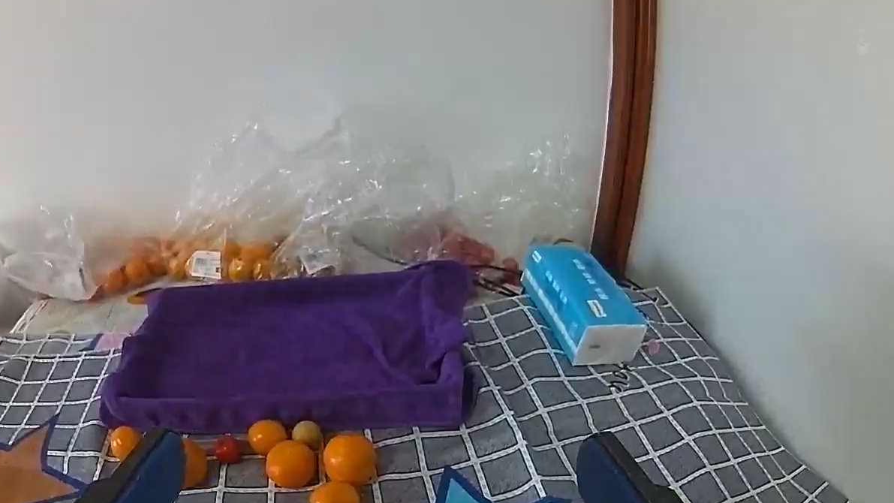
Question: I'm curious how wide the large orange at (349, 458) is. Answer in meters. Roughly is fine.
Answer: about 0.04 m

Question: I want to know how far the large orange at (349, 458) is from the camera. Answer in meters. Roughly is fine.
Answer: about 0.34 m

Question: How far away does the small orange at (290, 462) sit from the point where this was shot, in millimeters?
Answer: about 340 mm

